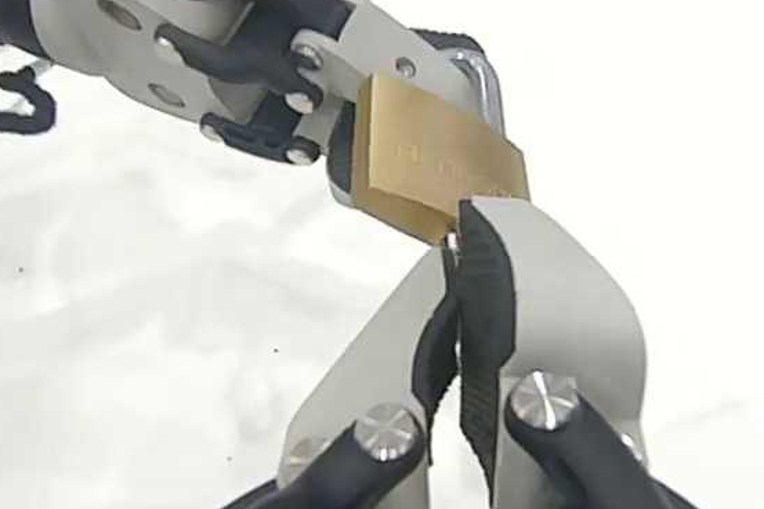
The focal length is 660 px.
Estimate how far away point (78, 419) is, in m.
0.353
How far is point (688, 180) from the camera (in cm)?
36.4
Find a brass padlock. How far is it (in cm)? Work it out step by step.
Position in the image: (440, 162)
Endpoints: (405, 233), (460, 108)
Apparent size = √((460 − 405)² + (233 − 108)²) = 137 px
Actual size ≈ 3.8 cm
Distance = focal length × actual size / apparent size = 660 × 3.8 / 137 = 18.3 cm
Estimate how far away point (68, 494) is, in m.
0.334
